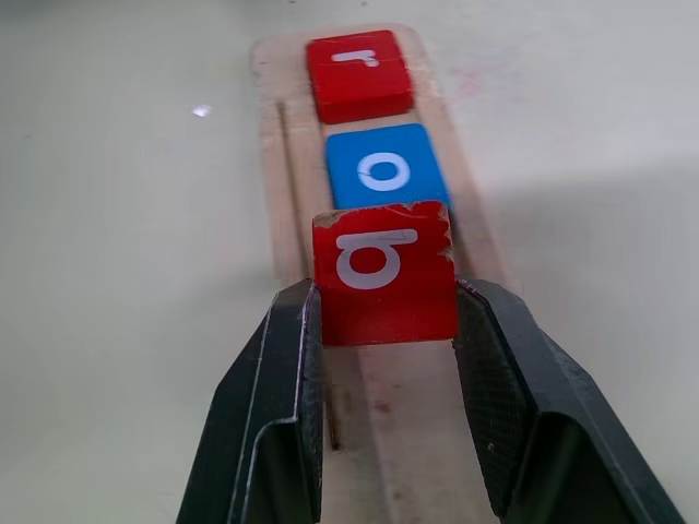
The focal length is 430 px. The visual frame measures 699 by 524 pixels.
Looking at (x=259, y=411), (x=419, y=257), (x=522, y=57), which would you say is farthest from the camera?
(x=522, y=57)

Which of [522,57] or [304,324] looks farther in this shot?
[522,57]

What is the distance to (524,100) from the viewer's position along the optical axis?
14.9cm

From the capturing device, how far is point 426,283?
94mm

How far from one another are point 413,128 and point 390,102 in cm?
1.4

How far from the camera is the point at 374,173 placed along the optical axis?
126mm

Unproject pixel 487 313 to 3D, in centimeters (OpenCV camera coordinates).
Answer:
(2.6, 1.0, 7.9)

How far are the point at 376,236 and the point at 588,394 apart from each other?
5.3 centimetres

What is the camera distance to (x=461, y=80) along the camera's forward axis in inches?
6.03

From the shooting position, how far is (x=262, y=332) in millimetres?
74

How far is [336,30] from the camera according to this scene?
0.164m

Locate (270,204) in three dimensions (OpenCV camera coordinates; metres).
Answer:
(-0.022, -0.017, 0.129)

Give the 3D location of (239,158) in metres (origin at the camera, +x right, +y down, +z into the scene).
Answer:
(-0.034, -0.033, 0.140)

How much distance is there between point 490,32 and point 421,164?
7.7cm

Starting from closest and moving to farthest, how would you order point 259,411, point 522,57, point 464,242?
point 259,411 < point 464,242 < point 522,57

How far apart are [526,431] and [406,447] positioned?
0.155 ft

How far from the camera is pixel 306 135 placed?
0.138 metres

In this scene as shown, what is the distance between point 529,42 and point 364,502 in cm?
16.5

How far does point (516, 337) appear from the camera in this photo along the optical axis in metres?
0.070

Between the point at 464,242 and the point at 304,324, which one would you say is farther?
the point at 464,242

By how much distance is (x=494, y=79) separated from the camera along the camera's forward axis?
153 mm

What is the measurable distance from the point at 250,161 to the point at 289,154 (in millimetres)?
14
